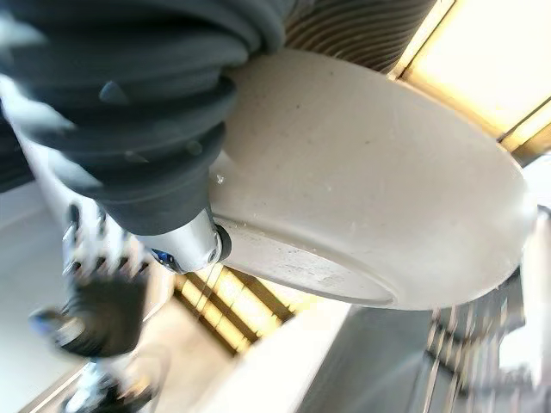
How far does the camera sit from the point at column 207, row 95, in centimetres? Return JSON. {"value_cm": 7.0}
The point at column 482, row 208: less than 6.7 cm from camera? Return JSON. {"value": false}
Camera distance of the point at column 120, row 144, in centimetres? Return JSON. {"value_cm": 6.9}
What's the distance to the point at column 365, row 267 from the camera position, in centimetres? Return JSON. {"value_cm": 9.8}
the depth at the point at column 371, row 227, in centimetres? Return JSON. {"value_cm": 9.2}
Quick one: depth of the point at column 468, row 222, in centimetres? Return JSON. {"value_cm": 9.8}
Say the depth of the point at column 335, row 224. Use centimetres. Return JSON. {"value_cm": 9.4}
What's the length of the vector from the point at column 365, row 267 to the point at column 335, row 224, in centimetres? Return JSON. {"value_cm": 2.0}
